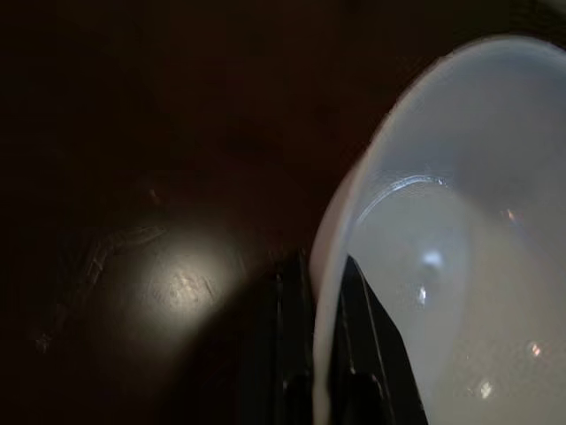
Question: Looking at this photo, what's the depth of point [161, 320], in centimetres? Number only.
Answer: 11

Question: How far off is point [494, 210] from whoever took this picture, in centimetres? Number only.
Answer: 14

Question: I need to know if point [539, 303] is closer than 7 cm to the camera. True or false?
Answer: False.

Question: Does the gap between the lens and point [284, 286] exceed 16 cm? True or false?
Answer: False.

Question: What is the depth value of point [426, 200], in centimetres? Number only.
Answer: 13

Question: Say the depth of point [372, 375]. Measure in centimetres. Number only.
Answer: 6

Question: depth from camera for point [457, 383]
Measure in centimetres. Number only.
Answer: 13

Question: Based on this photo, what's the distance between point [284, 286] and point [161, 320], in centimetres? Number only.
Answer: 6

